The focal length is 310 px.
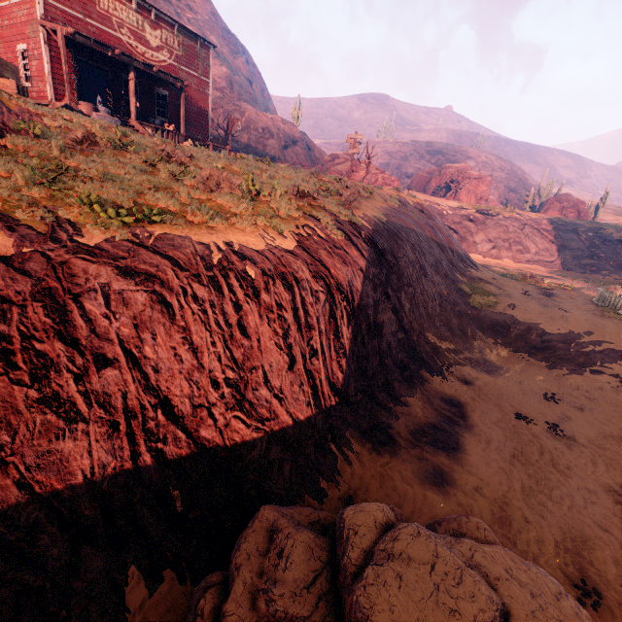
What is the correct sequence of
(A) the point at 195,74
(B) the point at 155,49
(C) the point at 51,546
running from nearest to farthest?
(C) the point at 51,546, (B) the point at 155,49, (A) the point at 195,74

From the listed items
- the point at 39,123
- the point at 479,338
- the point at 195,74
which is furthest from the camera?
the point at 195,74

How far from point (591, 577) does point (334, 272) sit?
809cm

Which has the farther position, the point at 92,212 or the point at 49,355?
the point at 92,212

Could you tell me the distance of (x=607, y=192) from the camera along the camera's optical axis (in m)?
44.9

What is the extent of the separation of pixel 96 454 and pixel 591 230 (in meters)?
46.8

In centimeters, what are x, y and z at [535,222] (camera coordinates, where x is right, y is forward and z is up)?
(2523, 3503, 1002)

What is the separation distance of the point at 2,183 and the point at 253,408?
643 cm

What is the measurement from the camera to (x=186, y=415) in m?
5.50

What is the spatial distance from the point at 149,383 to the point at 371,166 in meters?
37.5

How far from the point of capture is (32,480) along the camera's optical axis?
13.9 ft

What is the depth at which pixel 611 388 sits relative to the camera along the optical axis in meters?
11.9

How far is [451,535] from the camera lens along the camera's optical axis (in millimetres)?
4711

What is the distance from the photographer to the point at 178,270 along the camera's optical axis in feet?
19.7

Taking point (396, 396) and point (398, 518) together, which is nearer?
point (398, 518)

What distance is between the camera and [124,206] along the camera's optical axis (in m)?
6.95

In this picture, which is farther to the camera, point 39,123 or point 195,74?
point 195,74

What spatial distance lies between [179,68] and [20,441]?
23628 mm

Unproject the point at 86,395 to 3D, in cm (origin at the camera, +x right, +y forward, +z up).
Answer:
(-343, 476, -129)

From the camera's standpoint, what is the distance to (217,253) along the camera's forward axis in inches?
263

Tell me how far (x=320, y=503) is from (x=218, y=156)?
14.6 metres

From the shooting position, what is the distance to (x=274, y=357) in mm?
6824

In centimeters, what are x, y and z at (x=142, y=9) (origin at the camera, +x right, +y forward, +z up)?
(-929, 1714, 1663)
